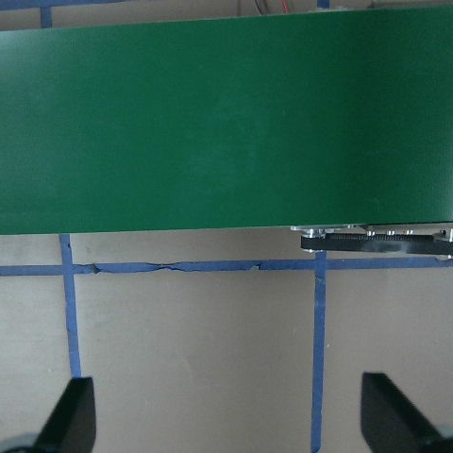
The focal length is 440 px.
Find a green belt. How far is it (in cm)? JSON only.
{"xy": [172, 123], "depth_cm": 32.5}
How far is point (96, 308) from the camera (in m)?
0.425
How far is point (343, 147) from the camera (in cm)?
32.1
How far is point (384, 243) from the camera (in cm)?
34.4
